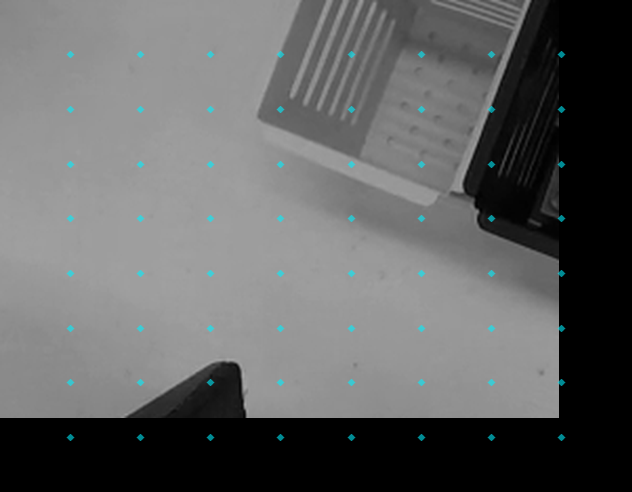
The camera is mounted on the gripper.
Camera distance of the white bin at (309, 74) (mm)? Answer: 318 mm.
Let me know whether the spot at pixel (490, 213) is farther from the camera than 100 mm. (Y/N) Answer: Y.
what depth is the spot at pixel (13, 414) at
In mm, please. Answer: 470 mm.
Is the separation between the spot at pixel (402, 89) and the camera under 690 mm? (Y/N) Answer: Y.
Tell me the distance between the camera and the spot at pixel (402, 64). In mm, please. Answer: 383 mm.
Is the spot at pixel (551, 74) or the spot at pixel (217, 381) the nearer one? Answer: The spot at pixel (217, 381).
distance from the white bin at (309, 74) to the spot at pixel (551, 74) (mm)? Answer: 89 mm.
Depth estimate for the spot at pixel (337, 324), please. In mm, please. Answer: 392 mm.
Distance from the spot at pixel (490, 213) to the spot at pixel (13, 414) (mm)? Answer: 314 mm.
